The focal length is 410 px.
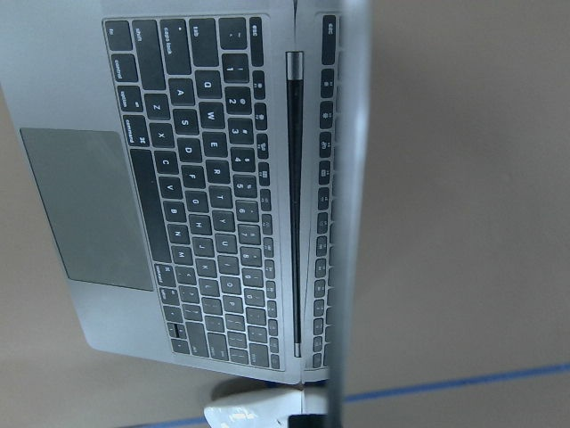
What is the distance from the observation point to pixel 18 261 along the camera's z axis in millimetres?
400

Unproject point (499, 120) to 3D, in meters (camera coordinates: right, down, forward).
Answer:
(0.168, -0.075, 0.325)

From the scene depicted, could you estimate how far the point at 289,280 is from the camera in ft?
1.03

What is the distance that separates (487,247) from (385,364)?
17.5 centimetres

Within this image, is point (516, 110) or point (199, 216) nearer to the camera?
point (199, 216)

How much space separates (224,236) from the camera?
301 millimetres

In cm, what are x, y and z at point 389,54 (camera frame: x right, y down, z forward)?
(7.8, -11.9, 30.7)

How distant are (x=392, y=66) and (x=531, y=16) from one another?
9.9 centimetres

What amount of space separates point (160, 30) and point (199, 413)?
41.8cm

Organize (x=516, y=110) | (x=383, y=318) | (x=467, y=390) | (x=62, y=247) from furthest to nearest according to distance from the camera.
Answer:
(x=467, y=390) → (x=383, y=318) → (x=62, y=247) → (x=516, y=110)

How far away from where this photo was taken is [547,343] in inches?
16.77

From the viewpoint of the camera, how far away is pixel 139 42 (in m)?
0.25

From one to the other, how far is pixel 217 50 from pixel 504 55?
0.689ft

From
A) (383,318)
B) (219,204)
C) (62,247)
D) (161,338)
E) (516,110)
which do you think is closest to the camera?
(219,204)

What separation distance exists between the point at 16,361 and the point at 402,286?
449 mm

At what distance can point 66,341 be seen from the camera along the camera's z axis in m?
0.45

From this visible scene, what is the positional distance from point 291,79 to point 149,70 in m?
0.09

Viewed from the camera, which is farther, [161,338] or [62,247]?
[161,338]

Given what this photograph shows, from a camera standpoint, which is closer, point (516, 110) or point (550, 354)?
point (516, 110)

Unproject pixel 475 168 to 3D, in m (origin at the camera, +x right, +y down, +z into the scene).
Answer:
(0.159, -0.039, 0.345)

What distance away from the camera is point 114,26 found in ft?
0.81

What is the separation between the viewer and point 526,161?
33.9cm

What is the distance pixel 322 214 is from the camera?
294 millimetres
